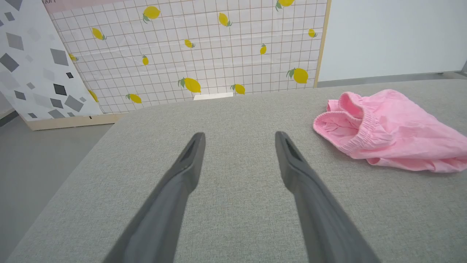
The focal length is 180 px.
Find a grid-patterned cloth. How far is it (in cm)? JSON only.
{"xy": [224, 62], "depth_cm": 90.5}
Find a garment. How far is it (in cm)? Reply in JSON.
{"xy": [378, 127], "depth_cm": 23.5}
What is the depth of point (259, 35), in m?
0.84
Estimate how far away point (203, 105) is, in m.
0.45
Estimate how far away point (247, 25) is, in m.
0.81
